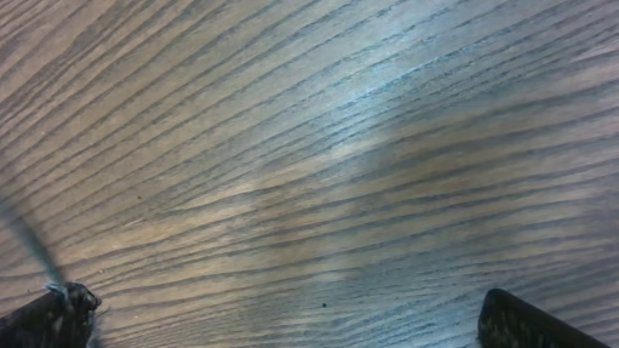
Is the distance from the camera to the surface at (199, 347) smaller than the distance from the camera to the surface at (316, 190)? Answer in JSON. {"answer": false}
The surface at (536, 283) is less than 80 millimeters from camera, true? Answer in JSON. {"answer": false}
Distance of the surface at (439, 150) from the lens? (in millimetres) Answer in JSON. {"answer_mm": 160}
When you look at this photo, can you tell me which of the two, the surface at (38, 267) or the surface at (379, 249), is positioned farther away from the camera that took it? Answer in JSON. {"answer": "surface at (38, 267)"}
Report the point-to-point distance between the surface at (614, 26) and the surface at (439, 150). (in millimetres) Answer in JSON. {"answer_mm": 72}
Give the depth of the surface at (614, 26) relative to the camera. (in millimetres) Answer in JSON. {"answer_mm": 140}
